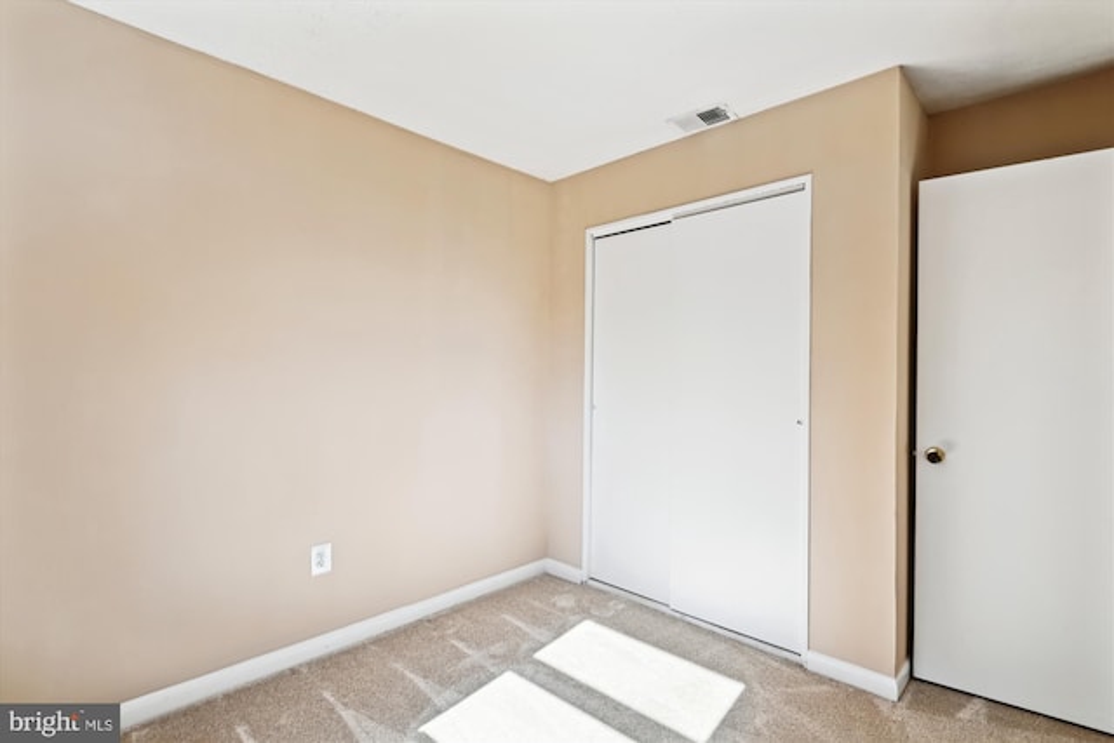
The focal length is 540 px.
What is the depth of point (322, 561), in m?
2.383
